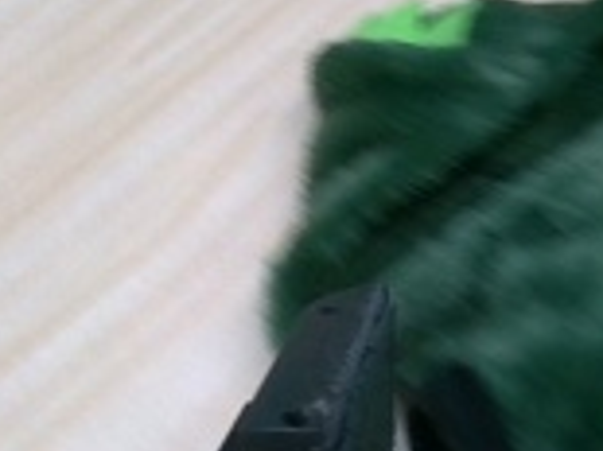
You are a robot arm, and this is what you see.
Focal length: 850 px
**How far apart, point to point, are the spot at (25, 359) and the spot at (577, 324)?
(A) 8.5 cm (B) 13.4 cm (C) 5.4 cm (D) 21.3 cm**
B

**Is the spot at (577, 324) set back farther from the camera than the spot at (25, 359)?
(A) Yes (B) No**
B

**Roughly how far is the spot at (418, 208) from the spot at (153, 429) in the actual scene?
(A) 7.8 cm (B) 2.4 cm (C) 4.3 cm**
A

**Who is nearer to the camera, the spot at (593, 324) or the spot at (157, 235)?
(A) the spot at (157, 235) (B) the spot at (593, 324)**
B

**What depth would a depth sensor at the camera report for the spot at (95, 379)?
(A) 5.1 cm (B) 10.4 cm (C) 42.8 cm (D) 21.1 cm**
D

